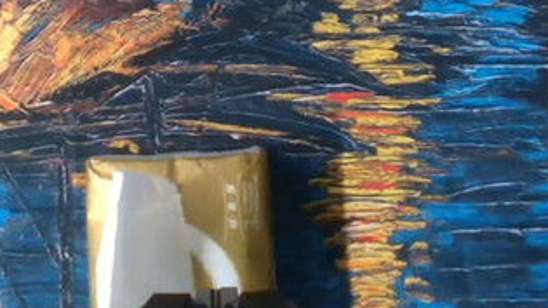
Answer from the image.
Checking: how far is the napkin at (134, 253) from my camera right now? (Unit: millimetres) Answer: 325
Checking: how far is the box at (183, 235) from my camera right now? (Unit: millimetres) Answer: 346
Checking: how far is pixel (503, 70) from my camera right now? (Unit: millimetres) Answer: 401
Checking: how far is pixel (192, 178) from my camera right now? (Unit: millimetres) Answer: 352
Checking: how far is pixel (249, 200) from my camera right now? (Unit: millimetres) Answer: 353
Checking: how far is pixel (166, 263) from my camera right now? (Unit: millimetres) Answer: 336
